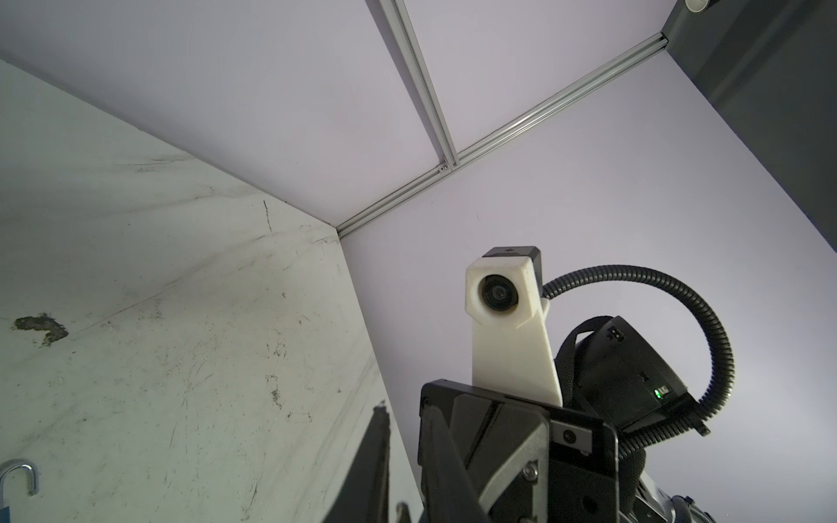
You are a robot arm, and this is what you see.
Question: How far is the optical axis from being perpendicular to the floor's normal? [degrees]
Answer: 12°

